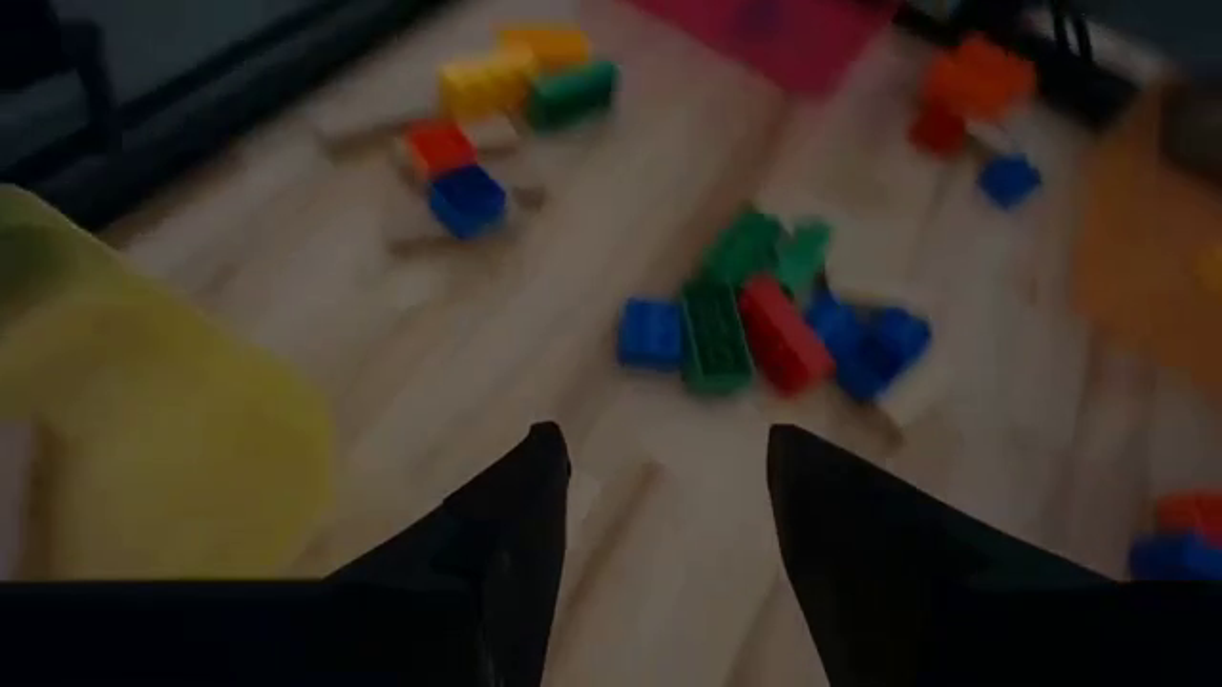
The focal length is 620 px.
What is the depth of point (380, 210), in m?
0.362
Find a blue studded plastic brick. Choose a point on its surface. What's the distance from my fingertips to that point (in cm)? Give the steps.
Where the fingertips would meet: at (672, 457), depth ≈ 11.0 cm
Blue studded plastic brick: at (652, 323), depth ≈ 33.6 cm
Ahead = object depth - fingertip depth = 33.6 - 11.0 = 22.6 cm
Right of the fingertips ≈ 1.0 cm
Down from the fingertips ≈ -3.3 cm
Straight-line distance = √(ahead² + right² + down²) = √(22.6² + 1.0² + (-3.3)²) = 22.9 cm
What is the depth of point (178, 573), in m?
0.254
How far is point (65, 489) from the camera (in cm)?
26.1
